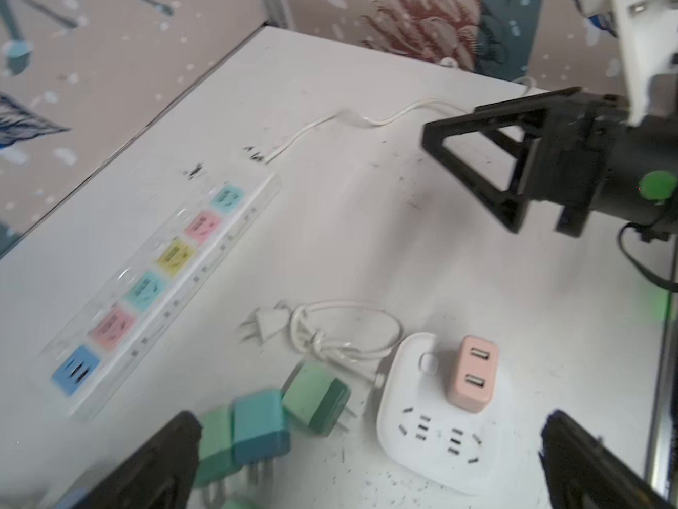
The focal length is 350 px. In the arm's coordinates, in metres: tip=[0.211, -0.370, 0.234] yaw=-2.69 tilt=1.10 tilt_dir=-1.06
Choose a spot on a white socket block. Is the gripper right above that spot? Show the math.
White socket block: at (437, 456)
Where the gripper would land: (394, 477)
Gap right in the image ≈ 0.033 m
Gap up in the image ≈ 0.011 m
Image right, in the arm's axes = (cos(yaw), sin(yaw)) = (cos(-2.69), sin(-2.69)) = (-0.900, -0.436)
Image up, in the arm's axes = (-sin(yaw), cos(yaw)) = (0.436, -0.900)
Move = gap right × image right + gap up × image up = 0.033 × (-0.900, -0.436) + 0.011 × (0.436, -0.900) = (-0.025, -0.024) m
New position = tip + move = (0.211, -0.370) + (-0.025, -0.024) = (0.186, -0.394) m
Length of the move = √((-0.025)² + (-0.024)²) = 0.035 m
Lined up (within 0.02 m)? 0.035 ≥ 0.02, so no
